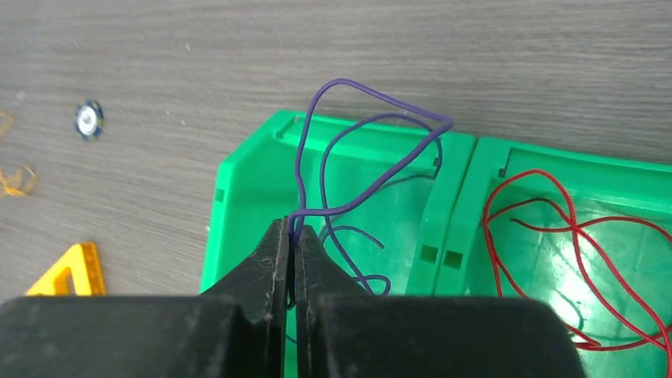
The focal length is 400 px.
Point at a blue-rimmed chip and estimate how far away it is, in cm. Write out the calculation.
Position in the image: (90, 111)
Opposite edges: (89, 100), (89, 140)
Size in the image = 140 - 100 = 40 px
True size ~ 3.9 cm
Distance from the camera = focal length * true size / size in the image = 400 * 3.9 / 40 = 39.0 cm
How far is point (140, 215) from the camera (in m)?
0.358
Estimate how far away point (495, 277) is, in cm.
21.7
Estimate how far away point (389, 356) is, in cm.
3.2
